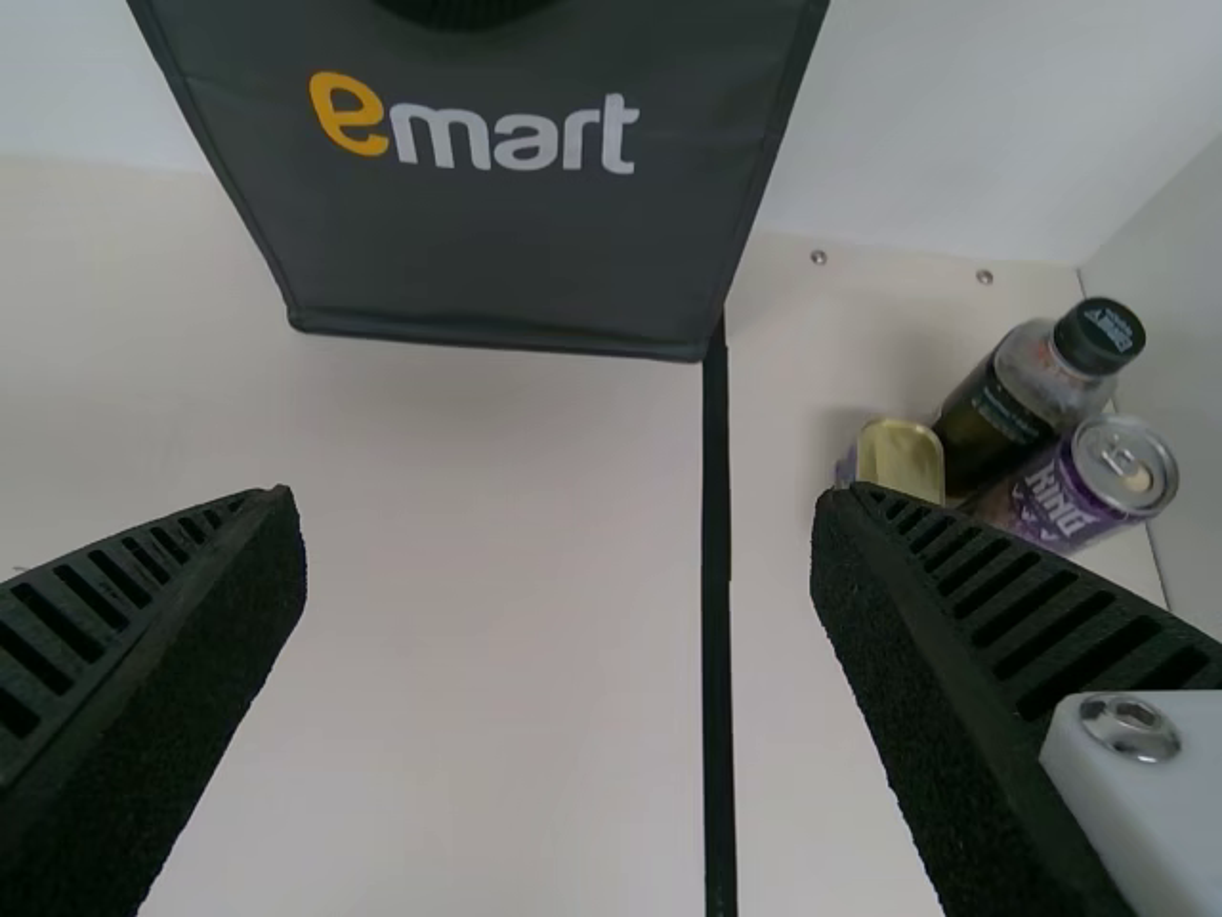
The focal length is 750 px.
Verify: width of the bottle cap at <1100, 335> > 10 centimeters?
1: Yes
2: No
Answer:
2
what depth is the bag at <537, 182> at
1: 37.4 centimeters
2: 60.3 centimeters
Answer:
1
